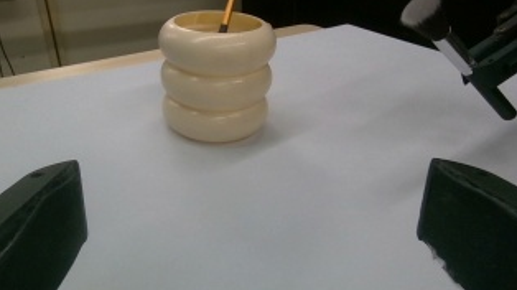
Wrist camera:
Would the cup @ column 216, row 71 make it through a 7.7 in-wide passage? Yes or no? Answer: yes
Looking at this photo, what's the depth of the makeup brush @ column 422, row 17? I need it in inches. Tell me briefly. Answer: In this image, the depth of the makeup brush @ column 422, row 17 is roughly 10 in.
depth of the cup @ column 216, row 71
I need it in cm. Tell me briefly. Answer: Looking through the camera, the cup @ column 216, row 71 is about 29 cm away.
